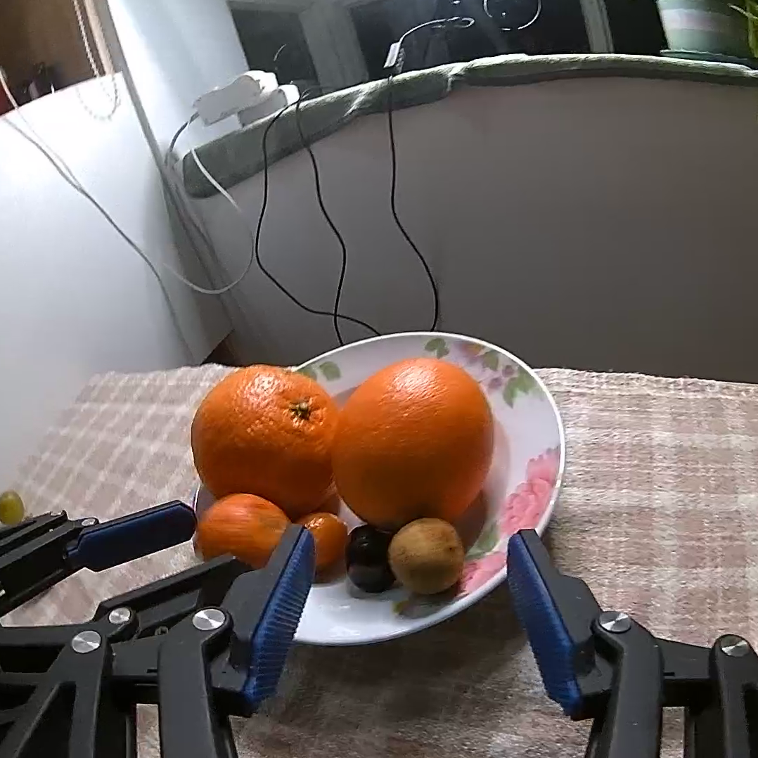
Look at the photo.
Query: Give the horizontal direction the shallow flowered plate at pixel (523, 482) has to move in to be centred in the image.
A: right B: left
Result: B
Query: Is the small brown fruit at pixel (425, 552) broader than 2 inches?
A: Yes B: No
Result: B
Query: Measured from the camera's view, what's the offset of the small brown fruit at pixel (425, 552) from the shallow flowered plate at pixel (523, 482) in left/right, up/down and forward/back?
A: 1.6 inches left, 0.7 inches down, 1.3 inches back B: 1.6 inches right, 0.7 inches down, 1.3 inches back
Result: A
